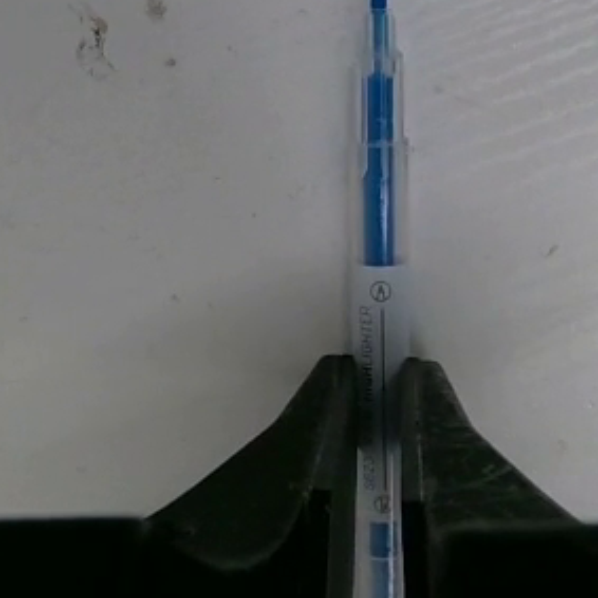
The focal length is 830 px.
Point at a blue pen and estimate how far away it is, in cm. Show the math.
Location: (379, 299)
Opposite edges: (351, 340), (408, 340)
Size in pixels = 408 − 351 = 57 px
Physical size ≈ 1.0 cm
Depth = focal length × physical size / size in pixels = 830 × 1.0 / 57 = 14.6 cm
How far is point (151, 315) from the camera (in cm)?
14.8
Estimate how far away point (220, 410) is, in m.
0.153
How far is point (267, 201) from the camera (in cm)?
14.2
